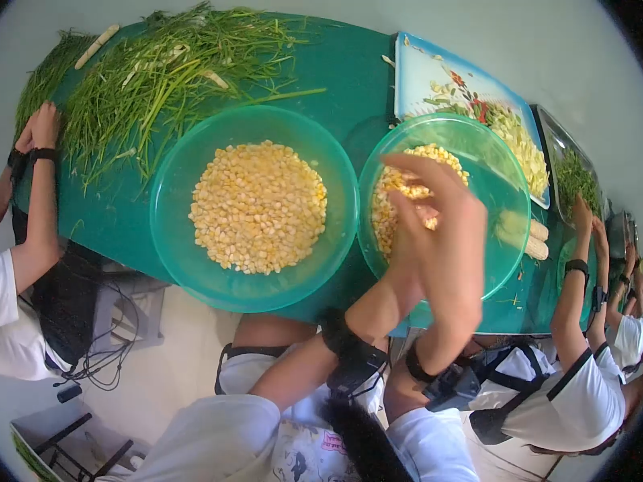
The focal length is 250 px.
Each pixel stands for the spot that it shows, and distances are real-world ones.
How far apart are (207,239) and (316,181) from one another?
0.158 meters

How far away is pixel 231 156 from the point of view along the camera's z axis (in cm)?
30.0

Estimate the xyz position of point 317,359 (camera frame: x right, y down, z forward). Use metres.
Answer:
(-0.003, 0.138, 0.264)

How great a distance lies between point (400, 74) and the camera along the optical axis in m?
0.359

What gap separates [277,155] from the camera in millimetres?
302

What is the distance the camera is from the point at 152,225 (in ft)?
0.750

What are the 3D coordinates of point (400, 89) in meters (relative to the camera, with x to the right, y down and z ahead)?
(0.143, -0.262, 0.357)

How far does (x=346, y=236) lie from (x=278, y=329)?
25.2cm

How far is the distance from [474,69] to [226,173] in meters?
0.634

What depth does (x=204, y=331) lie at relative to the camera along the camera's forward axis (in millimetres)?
925

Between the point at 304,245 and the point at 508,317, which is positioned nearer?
the point at 304,245

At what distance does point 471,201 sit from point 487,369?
23.59 inches

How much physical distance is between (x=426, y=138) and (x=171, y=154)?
37.4cm

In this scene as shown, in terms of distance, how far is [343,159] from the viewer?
0.877 feet

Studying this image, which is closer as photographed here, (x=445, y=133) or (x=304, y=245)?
(x=304, y=245)

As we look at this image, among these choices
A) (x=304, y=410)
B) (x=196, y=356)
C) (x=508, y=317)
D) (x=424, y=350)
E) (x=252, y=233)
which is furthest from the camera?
(x=196, y=356)

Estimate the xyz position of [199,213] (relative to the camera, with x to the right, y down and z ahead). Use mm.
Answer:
(-158, -35, 292)

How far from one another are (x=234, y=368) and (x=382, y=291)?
1.066 ft

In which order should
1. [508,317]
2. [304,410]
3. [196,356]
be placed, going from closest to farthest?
1. [304,410]
2. [508,317]
3. [196,356]

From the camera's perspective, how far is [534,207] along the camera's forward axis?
371 mm

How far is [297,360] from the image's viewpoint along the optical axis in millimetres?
267

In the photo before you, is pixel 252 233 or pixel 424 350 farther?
pixel 252 233

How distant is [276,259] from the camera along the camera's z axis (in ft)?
0.992
